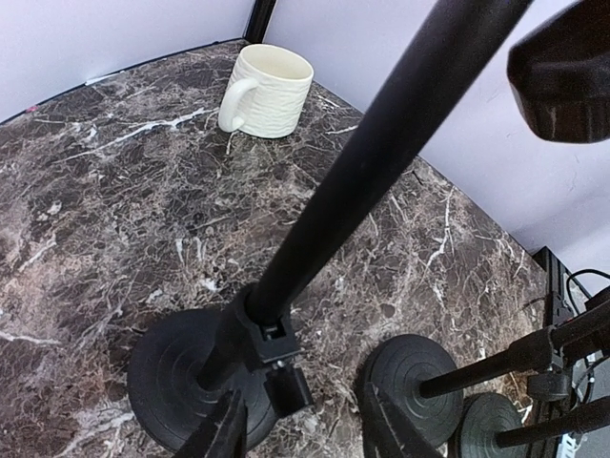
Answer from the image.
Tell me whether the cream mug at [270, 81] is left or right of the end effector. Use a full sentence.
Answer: To center on the cream mug at [270, 81], the arm must translate left.
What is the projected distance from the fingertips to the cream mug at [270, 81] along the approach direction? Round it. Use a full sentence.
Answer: The cream mug at [270, 81] lies ahead of the gripper tips, along the gripper axis, by 0.30 m.
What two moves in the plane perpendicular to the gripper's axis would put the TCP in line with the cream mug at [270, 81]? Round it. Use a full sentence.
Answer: To center the cream mug at [270, 81] on the tool axis, the gripper moves 0.03 m left and 0.10 m up.
